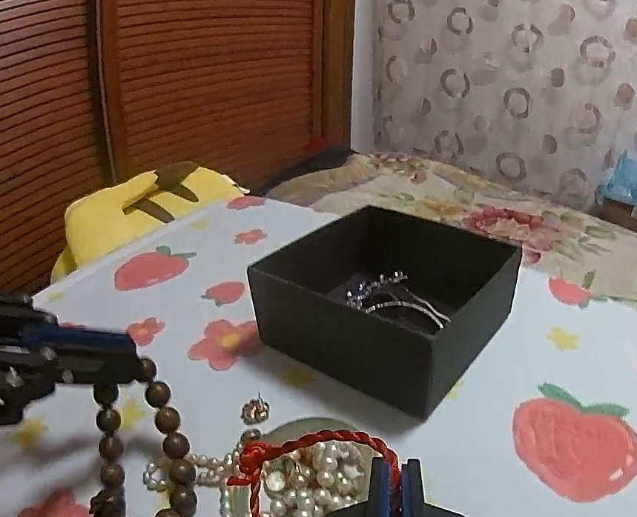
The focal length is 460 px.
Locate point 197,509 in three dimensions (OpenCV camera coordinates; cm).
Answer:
(-6.2, 11.4, 18.9)

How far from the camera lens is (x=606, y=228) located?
1147 millimetres

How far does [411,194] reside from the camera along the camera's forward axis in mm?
1327

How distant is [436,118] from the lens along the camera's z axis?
7.168ft

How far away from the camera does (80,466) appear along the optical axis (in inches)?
8.47

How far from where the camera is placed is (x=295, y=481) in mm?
188

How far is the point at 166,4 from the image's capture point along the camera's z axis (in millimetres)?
900

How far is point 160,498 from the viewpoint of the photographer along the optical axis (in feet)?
0.640

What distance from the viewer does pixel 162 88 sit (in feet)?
3.216

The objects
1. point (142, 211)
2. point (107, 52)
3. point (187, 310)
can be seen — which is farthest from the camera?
point (107, 52)

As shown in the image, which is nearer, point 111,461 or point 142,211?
point 111,461

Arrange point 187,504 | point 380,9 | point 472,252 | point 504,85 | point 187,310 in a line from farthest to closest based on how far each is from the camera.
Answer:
point 380,9, point 504,85, point 187,310, point 472,252, point 187,504

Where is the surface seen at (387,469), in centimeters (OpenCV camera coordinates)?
(1.6, 5.2, 10.3)

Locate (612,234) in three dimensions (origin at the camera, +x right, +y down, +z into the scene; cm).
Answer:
(82.8, -10.9, 111.8)

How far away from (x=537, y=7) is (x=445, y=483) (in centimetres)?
213.2

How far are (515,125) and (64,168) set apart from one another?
184.5cm

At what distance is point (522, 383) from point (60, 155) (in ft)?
3.177

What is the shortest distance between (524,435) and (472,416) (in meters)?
0.031

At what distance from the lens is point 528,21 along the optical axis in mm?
1717

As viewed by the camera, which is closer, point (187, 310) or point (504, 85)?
point (187, 310)

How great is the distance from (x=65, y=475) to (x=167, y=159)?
940 mm

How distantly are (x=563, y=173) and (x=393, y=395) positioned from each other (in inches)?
79.80

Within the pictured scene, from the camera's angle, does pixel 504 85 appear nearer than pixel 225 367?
No
